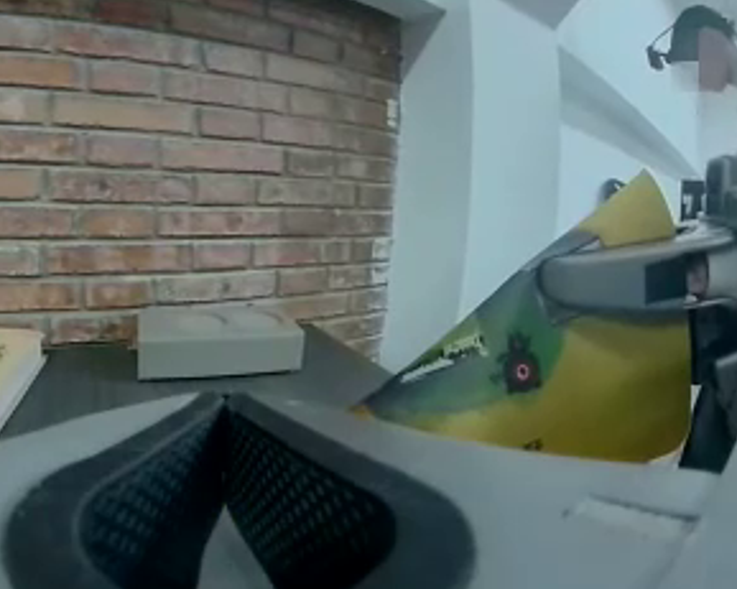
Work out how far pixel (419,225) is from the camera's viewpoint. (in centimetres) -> 86.6
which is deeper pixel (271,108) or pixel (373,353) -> pixel (373,353)
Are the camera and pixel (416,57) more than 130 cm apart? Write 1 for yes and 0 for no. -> 0
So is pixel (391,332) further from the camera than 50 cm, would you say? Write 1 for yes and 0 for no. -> 1
